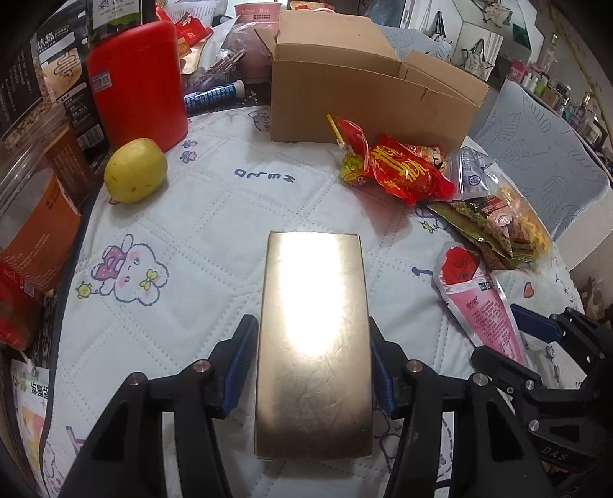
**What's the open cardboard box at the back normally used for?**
Storing or shipping things

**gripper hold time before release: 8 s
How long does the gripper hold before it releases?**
It holds for 8 s before releasing.

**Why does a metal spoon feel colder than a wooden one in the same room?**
Metal conducts heat away from your hand faster than wood does.

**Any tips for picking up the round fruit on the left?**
Grip it gently around the middle so it doesn't bruise or roll away.

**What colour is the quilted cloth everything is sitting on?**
The quilted cloth is mostly white.

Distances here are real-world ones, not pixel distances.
**Determine the distance from the point at (252, 90) to the point at (213, 221).**
Roughly 0.315 meters.

**I'd like to know the distance between the gold box @ (314, 326) and the point at (256, 133).**
About 0.218 meters apart.

**Please report the distance between the lens and the point at (209, 332).**
About 0.116 meters.

